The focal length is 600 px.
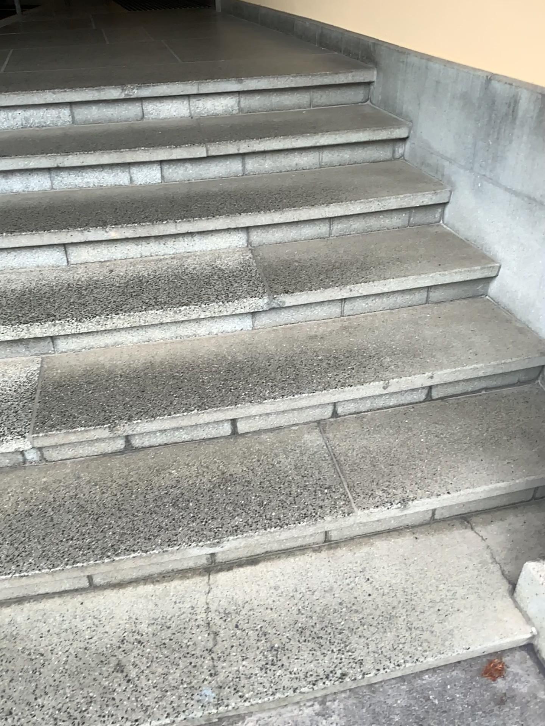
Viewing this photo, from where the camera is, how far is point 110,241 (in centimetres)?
201

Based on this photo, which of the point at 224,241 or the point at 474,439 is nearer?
the point at 474,439

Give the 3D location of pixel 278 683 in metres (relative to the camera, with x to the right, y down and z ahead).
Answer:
(0.02, 0.72, 1.32)

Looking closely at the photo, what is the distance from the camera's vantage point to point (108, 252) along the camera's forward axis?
201 cm

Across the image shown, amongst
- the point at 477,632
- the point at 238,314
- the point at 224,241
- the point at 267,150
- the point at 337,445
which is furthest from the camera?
the point at 267,150

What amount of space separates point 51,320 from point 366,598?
46.3 inches

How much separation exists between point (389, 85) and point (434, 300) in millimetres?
964

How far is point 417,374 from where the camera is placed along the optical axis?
1767 mm

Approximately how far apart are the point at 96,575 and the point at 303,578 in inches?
20.2

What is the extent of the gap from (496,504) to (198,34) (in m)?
2.88

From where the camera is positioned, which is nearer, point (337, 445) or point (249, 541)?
point (249, 541)

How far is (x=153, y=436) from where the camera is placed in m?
1.65

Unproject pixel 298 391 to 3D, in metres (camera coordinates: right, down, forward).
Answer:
(0.08, 0.10, 1.71)

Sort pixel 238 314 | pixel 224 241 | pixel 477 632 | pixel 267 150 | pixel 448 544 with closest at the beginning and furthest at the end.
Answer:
1. pixel 477 632
2. pixel 448 544
3. pixel 238 314
4. pixel 224 241
5. pixel 267 150

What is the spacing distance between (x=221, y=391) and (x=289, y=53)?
2.00 metres

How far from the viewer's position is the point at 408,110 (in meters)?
2.30

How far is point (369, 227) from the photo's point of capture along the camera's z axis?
2195 mm

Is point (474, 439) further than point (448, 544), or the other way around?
point (474, 439)

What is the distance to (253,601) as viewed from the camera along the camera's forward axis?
1.47m

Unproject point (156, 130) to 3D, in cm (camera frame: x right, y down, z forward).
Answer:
(-44, -86, 231)

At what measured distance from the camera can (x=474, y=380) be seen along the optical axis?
184cm

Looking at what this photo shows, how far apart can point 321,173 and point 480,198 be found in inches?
24.2

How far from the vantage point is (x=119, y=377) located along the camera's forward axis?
1.76 meters
